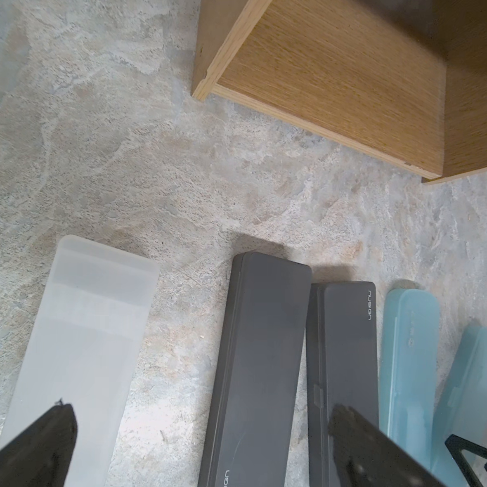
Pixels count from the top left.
Input: Can you tell me the distance from the gripper's fingers to the matte black slim case at (251, 410)? Report lengths in cm.
Output: 14.4 centimeters from the fingertips.
